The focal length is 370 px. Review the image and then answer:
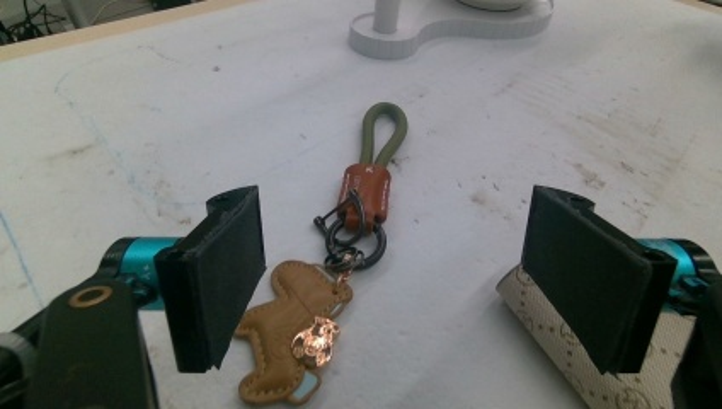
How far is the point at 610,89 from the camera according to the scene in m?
0.294

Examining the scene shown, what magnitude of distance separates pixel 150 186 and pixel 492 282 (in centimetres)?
17.3

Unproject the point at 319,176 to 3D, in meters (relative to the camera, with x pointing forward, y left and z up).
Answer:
(0.201, 0.023, 0.015)

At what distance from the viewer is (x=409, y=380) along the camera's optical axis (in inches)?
5.27

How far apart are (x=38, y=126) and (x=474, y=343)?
26.0 cm

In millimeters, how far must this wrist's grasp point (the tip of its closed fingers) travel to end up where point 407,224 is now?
71

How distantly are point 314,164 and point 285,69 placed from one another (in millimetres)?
107

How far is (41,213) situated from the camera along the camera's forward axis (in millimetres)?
171

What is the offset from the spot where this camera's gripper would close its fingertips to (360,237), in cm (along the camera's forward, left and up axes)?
(5.7, 1.0, -0.8)

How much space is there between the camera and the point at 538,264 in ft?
0.323

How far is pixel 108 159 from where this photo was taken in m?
0.198

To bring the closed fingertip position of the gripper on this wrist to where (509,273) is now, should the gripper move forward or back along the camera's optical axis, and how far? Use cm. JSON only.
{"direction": "forward", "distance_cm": 3.0}

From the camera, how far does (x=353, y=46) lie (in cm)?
30.2

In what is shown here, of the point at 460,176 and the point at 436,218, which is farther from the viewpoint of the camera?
the point at 460,176

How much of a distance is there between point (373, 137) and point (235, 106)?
9.3 centimetres

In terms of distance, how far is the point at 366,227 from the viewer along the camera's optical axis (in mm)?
169

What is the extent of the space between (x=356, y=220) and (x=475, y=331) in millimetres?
69

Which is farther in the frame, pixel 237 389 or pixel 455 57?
pixel 455 57

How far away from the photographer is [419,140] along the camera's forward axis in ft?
0.750

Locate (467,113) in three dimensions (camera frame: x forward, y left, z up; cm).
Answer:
(25.3, -7.3, 6.3)

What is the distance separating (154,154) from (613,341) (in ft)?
0.714

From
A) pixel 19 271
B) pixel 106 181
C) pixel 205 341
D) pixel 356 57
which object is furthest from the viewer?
pixel 356 57

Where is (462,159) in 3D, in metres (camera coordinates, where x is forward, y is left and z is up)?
(0.219, -0.060, 0.027)

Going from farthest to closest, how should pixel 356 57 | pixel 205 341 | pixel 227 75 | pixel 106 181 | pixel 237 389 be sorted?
pixel 356 57
pixel 227 75
pixel 106 181
pixel 237 389
pixel 205 341

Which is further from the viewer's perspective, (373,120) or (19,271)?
(373,120)

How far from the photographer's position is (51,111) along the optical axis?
222mm

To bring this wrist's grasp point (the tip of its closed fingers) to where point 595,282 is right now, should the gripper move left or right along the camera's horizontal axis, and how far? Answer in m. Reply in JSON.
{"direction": "right", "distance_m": 0.040}
